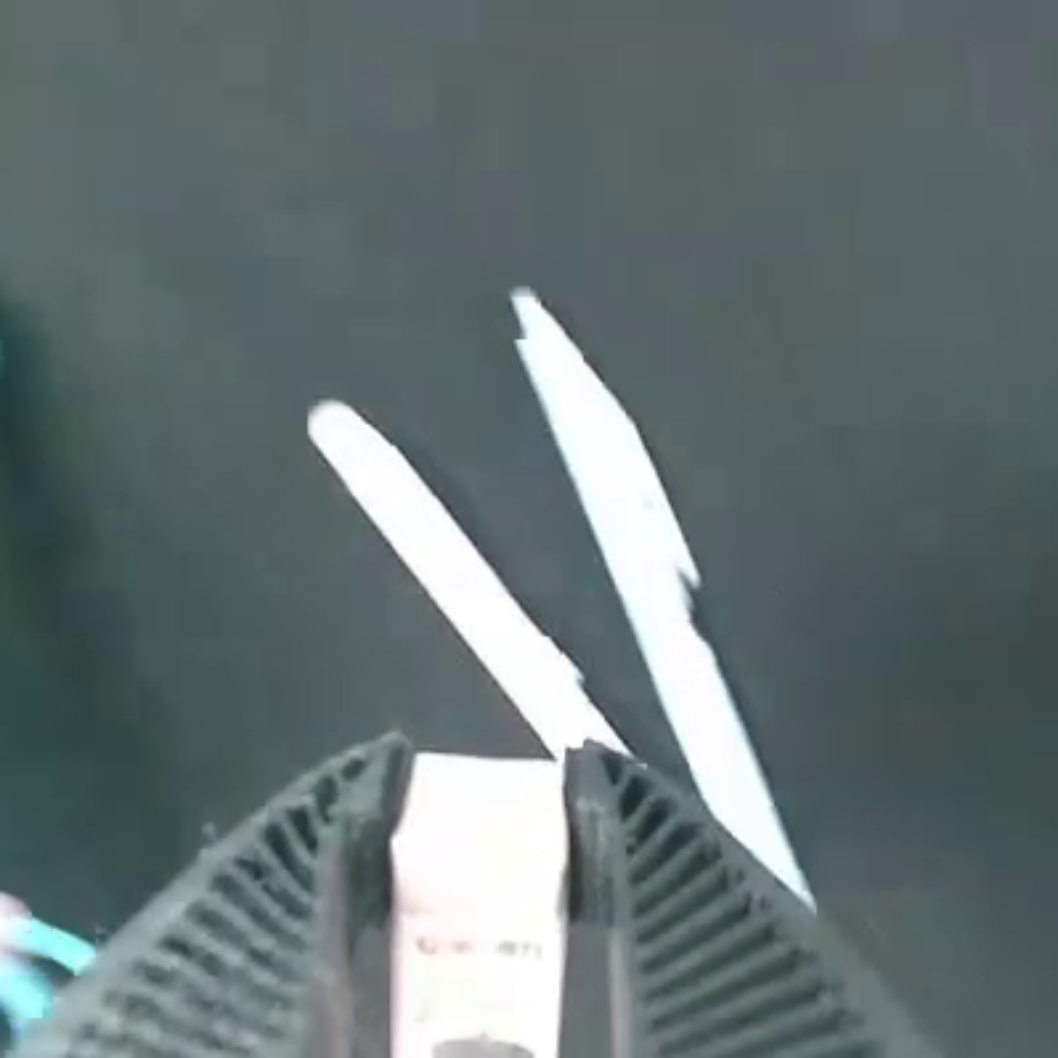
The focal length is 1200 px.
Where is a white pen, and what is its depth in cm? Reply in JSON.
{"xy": [611, 470], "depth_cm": 27.4}
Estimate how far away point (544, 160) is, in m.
0.29
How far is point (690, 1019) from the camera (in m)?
0.10
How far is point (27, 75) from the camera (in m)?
0.30
